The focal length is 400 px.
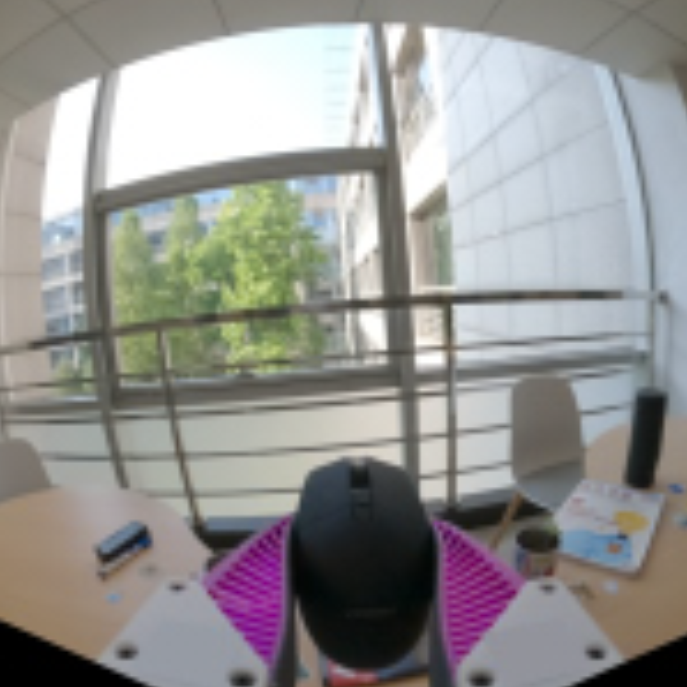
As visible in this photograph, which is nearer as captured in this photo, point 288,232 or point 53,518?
point 53,518

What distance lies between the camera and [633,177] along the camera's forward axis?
5.916 ft

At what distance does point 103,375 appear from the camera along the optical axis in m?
1.797

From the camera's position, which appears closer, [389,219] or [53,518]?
[53,518]

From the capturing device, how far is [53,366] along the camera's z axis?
1787 millimetres

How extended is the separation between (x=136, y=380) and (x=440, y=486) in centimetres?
161.3

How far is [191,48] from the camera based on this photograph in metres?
1.685

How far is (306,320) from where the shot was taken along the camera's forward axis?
1819 mm

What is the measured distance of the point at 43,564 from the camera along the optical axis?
0.524 m

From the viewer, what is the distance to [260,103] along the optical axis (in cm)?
174.8

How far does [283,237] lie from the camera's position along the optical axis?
5.953 feet

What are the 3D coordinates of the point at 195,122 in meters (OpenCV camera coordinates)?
(-0.763, -1.148, 1.746)

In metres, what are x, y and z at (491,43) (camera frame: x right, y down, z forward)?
(1.272, -2.743, 2.668)

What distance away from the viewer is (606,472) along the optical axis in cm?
75.4

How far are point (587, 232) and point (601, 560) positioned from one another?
2.548 metres

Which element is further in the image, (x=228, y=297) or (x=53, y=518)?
(x=228, y=297)

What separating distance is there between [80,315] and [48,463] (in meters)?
0.907

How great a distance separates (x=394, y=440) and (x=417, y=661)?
1.496 metres

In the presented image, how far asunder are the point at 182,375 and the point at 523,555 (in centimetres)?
168.6

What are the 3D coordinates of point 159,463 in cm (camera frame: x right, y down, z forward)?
(-94.2, 59.0, 183.1)

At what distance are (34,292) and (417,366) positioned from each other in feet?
7.097
